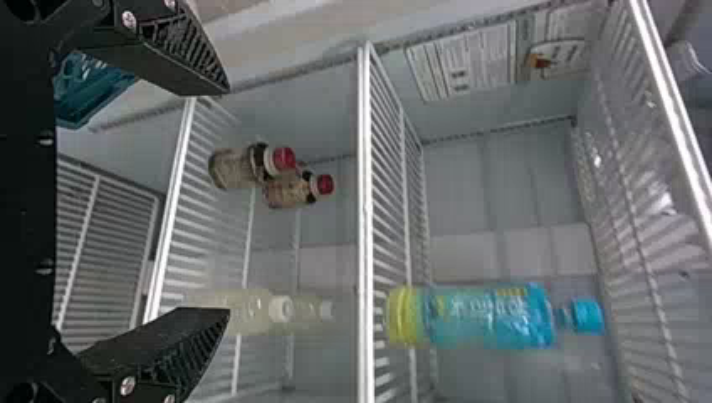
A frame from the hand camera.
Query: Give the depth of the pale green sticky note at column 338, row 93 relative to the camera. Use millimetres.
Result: I don't see any pale green sticky note in this image.
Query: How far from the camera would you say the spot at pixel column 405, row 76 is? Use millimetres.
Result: The depth of the spot at pixel column 405, row 76 is 546 millimetres.
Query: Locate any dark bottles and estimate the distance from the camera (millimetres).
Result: column 240, row 167, 532 millimetres
